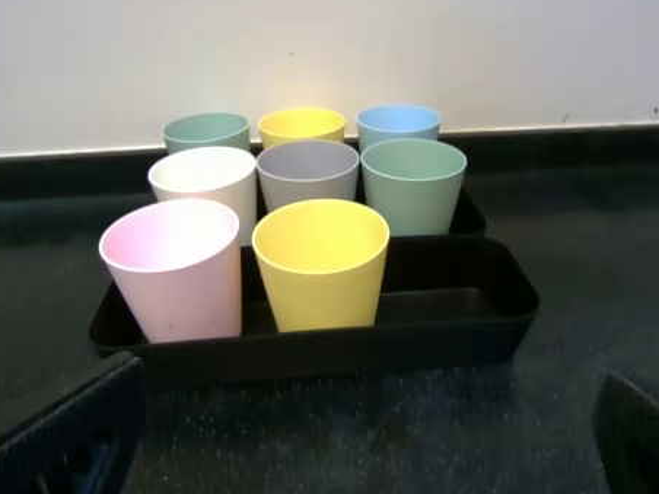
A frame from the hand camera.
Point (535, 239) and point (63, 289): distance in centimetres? They're about 38.3 centimeters apart.
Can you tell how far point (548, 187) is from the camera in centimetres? It's 47.1 centimeters away.
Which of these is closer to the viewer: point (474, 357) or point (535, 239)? The closer one is point (474, 357).
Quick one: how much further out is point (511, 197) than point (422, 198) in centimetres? Around 13.5 centimeters, I think.
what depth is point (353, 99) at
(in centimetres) The depth is 45.5 centimeters.
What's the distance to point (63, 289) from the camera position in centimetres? About 36.8 centimeters.
